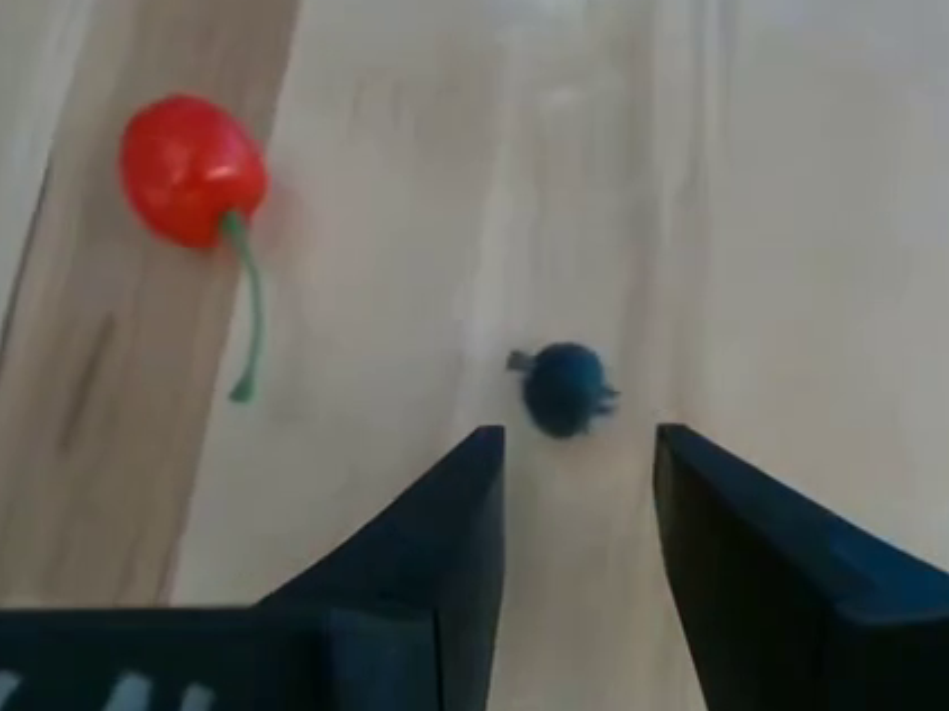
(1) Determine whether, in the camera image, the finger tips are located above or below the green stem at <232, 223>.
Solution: below
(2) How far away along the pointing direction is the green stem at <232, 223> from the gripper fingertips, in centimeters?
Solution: 2.7 cm
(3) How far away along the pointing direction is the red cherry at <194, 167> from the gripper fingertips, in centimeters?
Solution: 2.6 cm
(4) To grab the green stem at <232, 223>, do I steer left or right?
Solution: left
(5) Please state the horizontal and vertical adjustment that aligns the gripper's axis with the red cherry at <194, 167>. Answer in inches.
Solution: 2.5 in to the left; 1.5 in up
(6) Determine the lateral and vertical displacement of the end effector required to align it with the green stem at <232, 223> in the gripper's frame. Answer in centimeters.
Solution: 5.9 cm to the left; 2.9 cm up
